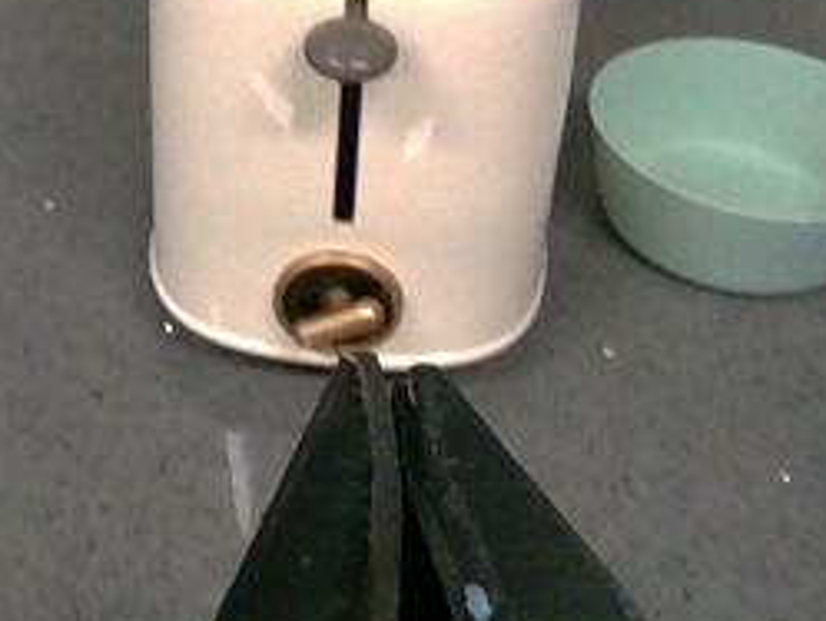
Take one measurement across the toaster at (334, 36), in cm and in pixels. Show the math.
True size: about 11.9 cm
Edge pixels: (150, 36), (572, 36)
Size in pixels = 572 - 150 = 422 px
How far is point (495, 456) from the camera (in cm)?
8.6
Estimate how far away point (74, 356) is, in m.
0.442
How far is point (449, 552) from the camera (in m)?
0.077
